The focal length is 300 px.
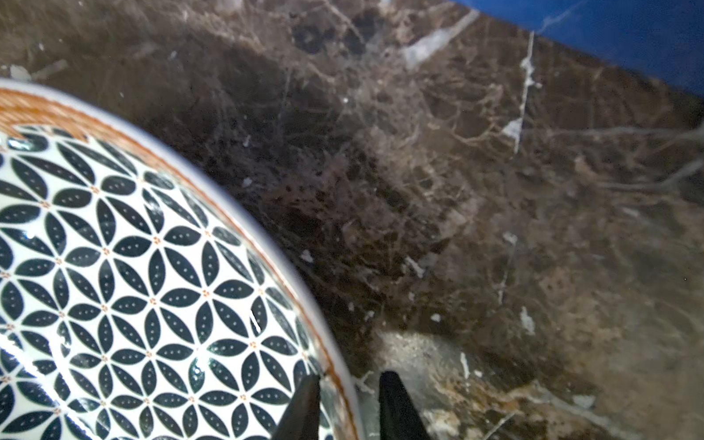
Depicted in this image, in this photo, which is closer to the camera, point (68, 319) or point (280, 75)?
point (280, 75)

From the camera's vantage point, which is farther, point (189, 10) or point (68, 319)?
point (68, 319)

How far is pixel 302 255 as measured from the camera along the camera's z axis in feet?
0.365

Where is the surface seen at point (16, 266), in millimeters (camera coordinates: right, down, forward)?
(-143, 18, 125)

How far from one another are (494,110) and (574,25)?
0.083 feet

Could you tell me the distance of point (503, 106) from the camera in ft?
0.286

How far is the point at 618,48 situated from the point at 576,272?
0.198 feet

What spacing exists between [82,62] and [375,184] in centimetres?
11.6

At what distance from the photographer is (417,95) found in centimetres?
9.1

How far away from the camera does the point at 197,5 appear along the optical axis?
0.096 m

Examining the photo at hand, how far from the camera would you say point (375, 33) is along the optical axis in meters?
0.089

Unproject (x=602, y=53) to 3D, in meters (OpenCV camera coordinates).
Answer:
(0.065, -0.040, 0.077)

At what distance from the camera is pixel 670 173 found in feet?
0.275

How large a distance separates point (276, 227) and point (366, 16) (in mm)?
71

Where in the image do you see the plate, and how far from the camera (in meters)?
[110,279], 0.121 meters

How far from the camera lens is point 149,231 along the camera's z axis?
11.2 centimetres

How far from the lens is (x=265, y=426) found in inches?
4.94
